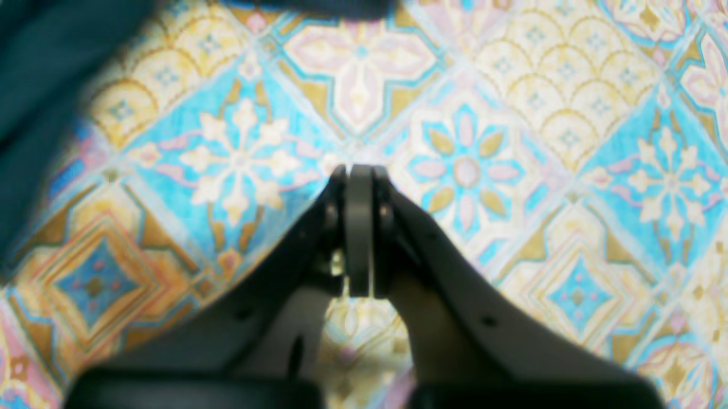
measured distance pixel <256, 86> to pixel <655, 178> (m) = 0.237
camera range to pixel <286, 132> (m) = 0.169
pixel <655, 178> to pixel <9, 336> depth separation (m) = 0.038
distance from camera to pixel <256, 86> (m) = 0.171
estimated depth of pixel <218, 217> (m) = 0.160
